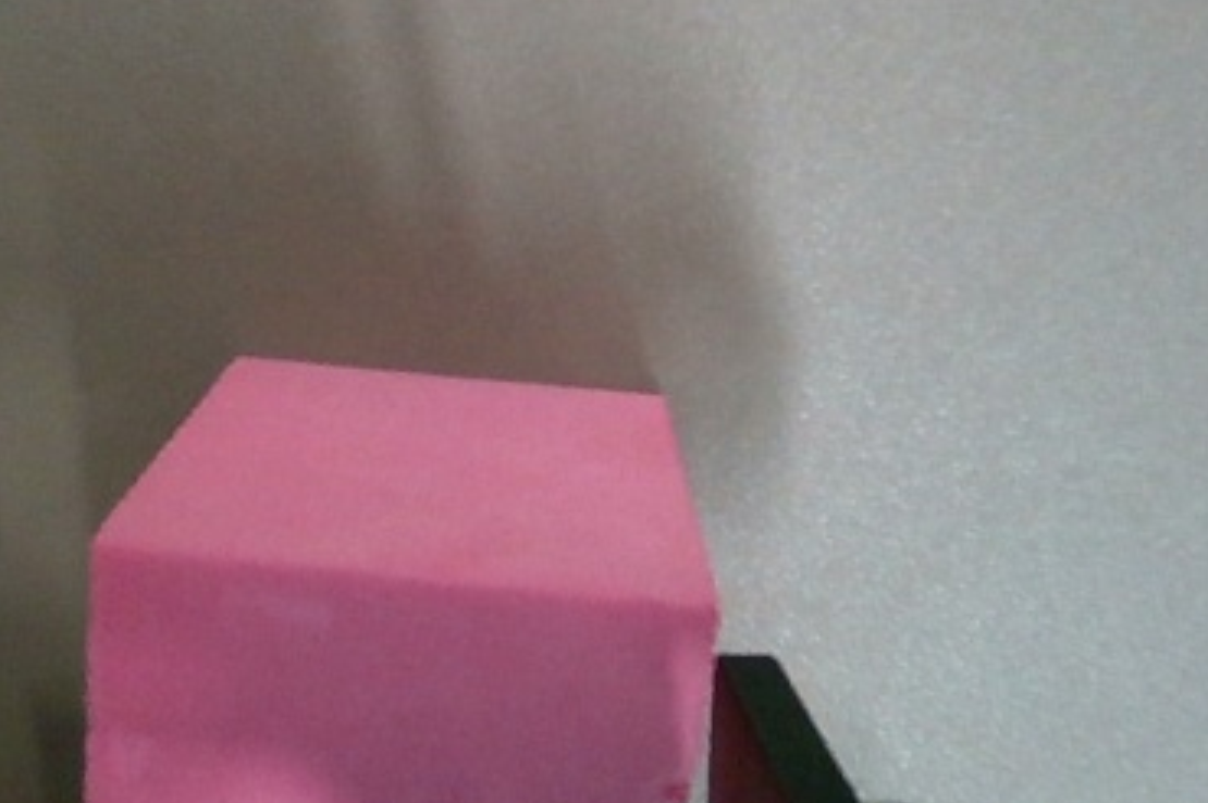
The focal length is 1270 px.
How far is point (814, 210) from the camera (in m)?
0.16
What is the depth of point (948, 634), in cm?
17.5
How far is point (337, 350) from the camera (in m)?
0.17
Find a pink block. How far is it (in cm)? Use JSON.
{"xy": [406, 608], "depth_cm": 11.7}
